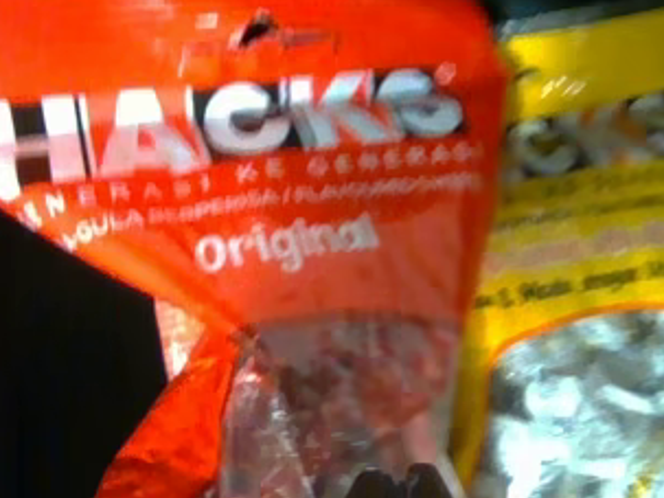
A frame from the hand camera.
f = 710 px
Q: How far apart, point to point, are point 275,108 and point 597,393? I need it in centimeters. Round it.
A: ~10 centimetres
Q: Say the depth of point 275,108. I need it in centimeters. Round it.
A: ~13 centimetres
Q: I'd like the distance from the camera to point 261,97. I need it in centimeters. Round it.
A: ~13 centimetres
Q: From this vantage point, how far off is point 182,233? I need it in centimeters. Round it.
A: ~13 centimetres
